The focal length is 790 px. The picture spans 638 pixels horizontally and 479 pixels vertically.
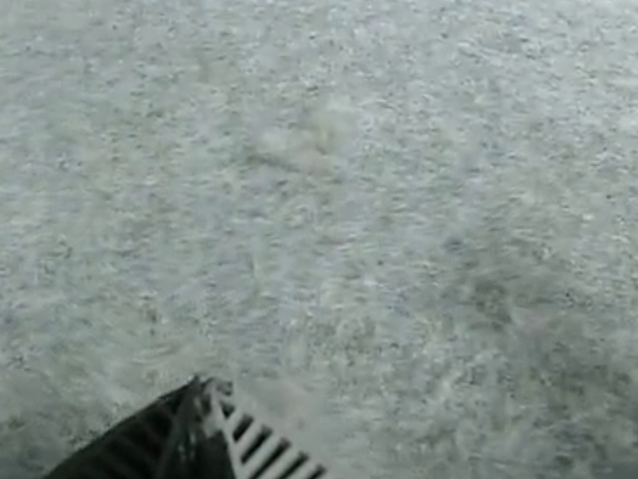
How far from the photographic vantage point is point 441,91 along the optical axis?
341 millimetres

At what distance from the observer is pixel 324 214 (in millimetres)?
281

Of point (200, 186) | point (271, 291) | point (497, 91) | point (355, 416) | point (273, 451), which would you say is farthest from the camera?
point (497, 91)

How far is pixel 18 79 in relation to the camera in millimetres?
333

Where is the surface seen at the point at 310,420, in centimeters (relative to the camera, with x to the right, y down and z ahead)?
(-0.2, 5.0, 21.7)

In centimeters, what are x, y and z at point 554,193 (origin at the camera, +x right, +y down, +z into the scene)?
(8.5, -1.6, 29.6)

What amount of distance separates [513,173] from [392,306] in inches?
3.35

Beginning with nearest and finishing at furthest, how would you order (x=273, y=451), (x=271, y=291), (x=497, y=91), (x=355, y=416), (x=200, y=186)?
(x=273, y=451), (x=355, y=416), (x=271, y=291), (x=200, y=186), (x=497, y=91)

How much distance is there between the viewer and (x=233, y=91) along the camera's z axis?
334mm

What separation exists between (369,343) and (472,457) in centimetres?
4.6

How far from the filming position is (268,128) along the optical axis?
31.7 cm

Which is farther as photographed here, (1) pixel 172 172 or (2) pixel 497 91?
(2) pixel 497 91

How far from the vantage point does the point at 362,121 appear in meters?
0.323

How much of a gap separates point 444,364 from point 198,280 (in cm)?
8.2

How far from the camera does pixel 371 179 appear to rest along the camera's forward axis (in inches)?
11.67

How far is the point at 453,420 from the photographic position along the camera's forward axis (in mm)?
221

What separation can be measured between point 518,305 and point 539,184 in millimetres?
63

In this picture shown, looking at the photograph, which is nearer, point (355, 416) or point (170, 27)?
point (355, 416)

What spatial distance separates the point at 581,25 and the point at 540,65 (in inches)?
1.67

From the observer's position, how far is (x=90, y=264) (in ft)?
0.840

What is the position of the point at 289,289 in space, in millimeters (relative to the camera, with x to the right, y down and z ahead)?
(-10, 16, 253)

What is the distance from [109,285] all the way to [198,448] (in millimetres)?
139

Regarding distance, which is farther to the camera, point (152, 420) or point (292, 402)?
point (292, 402)
